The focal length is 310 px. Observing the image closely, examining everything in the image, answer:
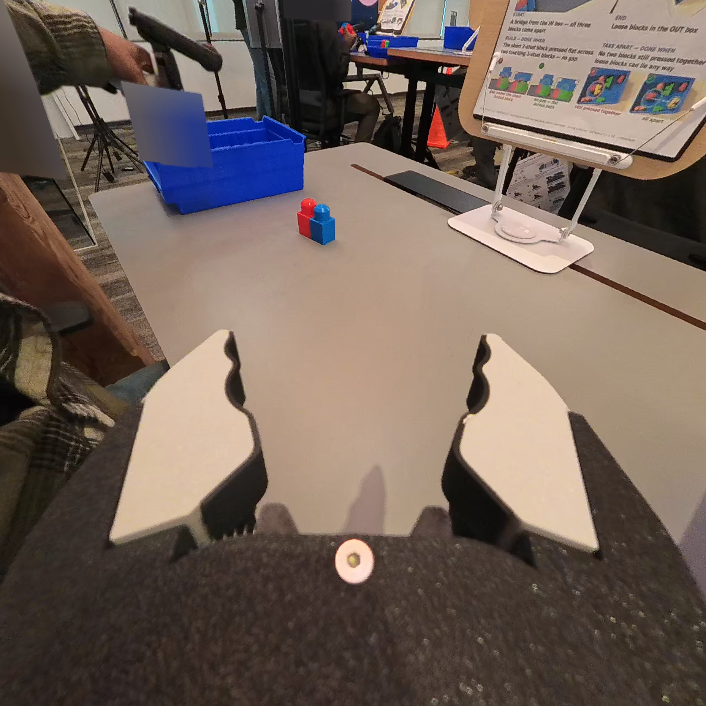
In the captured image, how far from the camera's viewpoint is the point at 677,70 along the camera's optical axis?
33.2 cm

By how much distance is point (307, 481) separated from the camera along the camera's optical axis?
0.871ft

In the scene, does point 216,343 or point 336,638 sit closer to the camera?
point 336,638

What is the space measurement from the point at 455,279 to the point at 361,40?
288.6 centimetres

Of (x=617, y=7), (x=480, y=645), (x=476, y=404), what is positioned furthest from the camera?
(x=617, y=7)

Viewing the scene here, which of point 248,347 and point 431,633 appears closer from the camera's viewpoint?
point 431,633

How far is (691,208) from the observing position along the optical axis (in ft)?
2.828

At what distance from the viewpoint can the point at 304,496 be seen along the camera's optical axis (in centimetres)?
25.8

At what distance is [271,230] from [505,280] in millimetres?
414

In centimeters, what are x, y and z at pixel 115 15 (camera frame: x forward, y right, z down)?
(333.8, -259.1, -369.4)

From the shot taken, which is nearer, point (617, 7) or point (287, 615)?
point (287, 615)

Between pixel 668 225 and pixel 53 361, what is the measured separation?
1441 millimetres

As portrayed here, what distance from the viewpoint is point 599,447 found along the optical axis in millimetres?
74

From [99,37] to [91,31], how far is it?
1.4cm

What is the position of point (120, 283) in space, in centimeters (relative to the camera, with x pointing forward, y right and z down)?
(168.3, -126.6, -38.2)

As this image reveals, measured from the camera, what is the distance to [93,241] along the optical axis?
6.428ft

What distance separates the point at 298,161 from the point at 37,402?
1.970 ft

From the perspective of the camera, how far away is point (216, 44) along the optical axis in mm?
3826

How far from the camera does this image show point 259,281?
0.459m

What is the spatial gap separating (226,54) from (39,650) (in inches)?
225.19

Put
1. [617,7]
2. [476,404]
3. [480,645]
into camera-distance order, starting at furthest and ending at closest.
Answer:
[617,7], [476,404], [480,645]

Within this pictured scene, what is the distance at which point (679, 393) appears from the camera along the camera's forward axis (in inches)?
13.08

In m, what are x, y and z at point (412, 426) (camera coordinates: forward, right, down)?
(0.302, 0.059, 0.072)
